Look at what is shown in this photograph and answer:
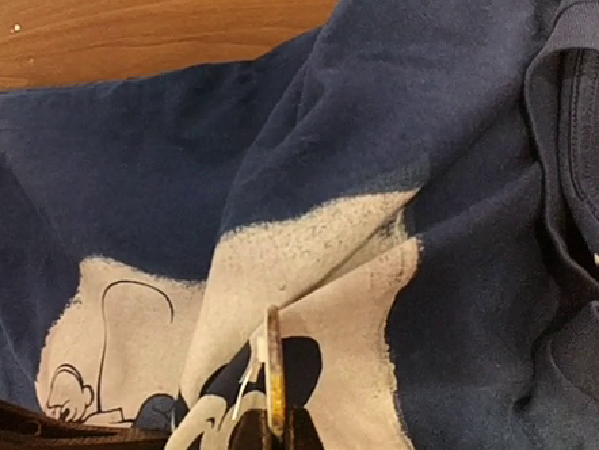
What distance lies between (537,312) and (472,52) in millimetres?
102

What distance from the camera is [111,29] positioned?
266 mm

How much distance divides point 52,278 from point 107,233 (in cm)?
4.8

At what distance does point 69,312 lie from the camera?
221 millimetres

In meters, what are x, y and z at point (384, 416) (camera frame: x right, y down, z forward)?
(0.030, 0.067, 0.151)

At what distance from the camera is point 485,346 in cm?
15.7

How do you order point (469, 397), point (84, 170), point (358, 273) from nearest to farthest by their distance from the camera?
1. point (358, 273)
2. point (469, 397)
3. point (84, 170)

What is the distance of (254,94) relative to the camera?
213 mm

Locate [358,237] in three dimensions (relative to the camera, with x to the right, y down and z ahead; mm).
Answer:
(18, 4, 138)

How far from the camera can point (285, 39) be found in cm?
22.3

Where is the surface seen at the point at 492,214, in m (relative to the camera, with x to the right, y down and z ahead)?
(0.069, -0.003, 0.155)

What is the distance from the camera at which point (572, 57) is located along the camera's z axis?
141 mm

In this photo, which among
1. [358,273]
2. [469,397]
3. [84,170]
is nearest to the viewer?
[358,273]

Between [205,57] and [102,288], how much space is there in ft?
0.441

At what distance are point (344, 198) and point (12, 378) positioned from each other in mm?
232

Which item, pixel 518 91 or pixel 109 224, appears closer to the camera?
pixel 518 91

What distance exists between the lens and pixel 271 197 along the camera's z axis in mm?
148

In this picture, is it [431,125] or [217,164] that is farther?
[217,164]

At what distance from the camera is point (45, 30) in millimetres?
292

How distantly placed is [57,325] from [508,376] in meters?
0.217

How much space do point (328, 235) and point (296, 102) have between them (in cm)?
6.8

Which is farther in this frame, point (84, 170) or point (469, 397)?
point (84, 170)

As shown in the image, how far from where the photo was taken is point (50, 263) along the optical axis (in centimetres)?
23.4
